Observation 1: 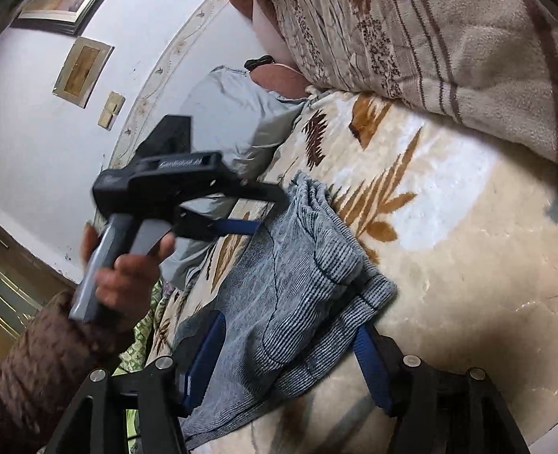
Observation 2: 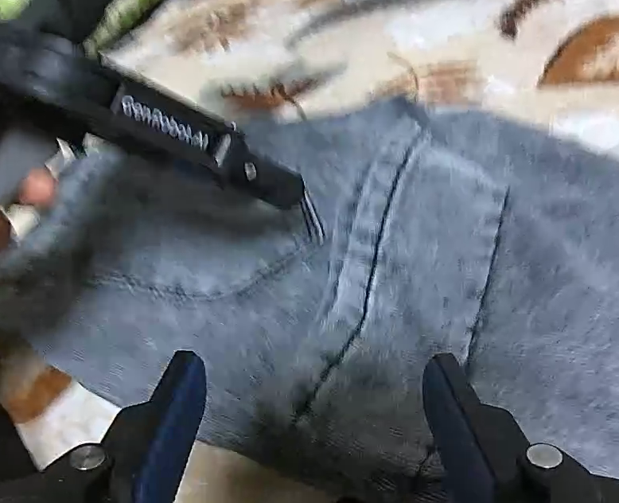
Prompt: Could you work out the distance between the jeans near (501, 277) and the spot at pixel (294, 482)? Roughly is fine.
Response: 12 cm

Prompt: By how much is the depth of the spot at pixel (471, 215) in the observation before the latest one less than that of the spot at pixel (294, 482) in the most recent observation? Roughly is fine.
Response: 11 cm

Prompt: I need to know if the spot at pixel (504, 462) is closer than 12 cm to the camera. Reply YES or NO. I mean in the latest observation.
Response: YES

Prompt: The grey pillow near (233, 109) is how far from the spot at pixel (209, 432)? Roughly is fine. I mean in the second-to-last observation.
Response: 62 cm

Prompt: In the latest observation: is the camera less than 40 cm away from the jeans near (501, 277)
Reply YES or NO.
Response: YES

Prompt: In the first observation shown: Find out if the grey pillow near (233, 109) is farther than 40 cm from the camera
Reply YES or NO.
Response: YES

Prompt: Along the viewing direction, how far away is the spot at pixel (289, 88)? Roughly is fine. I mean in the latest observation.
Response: 42 cm

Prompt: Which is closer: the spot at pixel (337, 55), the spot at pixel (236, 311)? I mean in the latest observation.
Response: the spot at pixel (236, 311)

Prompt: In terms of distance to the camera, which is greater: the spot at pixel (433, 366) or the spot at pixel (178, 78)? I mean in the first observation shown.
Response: the spot at pixel (178, 78)

